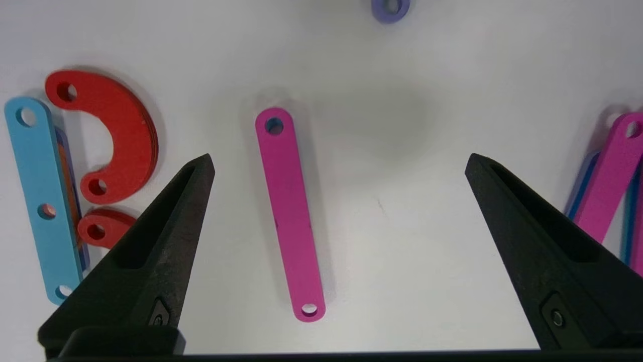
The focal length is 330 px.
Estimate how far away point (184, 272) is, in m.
0.094
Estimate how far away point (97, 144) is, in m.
0.177
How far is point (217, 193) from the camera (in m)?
0.187
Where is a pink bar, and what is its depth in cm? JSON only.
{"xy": [278, 142], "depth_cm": 17.0}
